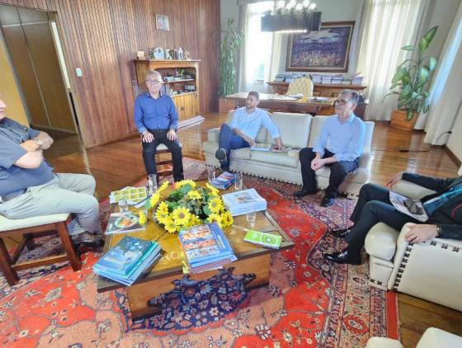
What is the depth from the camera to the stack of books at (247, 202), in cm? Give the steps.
Edge pixels: (225, 206), (264, 198)
True span across the view ≈ 27.0 cm
Span in pixels = sqrt((264 - 225)^2 + (206 - 198)^2) = 40 px
Focal length ≈ 250 px
Distance from the camera = focal length * true span / span in pixels = 250 * 27.0 / 40 = 168.8 cm
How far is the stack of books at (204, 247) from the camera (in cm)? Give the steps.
Edge pixels: (182, 267), (237, 257)
True span across the view ≈ 28.9 cm
Span in pixels = sqrt((237 - 182)^2 + (267 - 257)^2) = 56 px
Distance from the camera = focal length * true span / span in pixels = 250 * 28.9 / 56 = 129.0 cm
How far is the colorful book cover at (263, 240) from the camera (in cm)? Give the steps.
Edge pixels: (244, 236), (281, 242)
True span across the view ≈ 21.7 cm
Span in pixels = sqrt((281 - 244)^2 + (242 - 236)^2) = 37 px
Distance from the camera = focal length * true span / span in pixels = 250 * 21.7 / 37 = 146.6 cm
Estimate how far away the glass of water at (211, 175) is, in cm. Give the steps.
Edge pixels: (208, 166), (210, 182)
True span across the view ≈ 13.5 cm
Span in pixels = sqrt((210 - 208)^2 + (182 - 166)^2) = 16 px
Distance from the camera = focal length * true span / span in pixels = 250 * 13.5 / 16 = 210.9 cm
